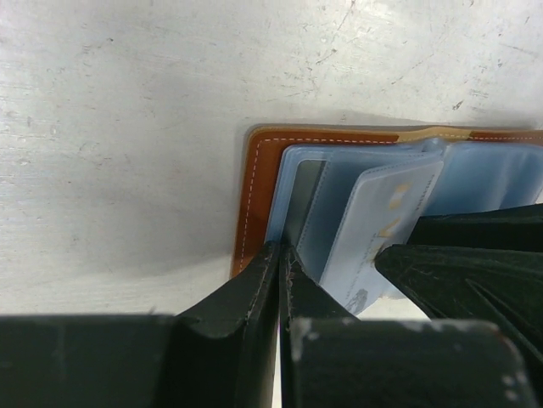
How far are the surface at (73,110) and the surface at (205,196) from each other in inches? No need to be exact. Return JSON.
Answer:
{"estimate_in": 2}
Which is closest to the camera between the surface at (85,48) and the surface at (36,242)? Return JSON.
Answer:
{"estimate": "surface at (85,48)"}
What's the range from the camera to the surface at (205,196) in inches? No need to be exact. Return JSON.
Answer:
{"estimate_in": 5}
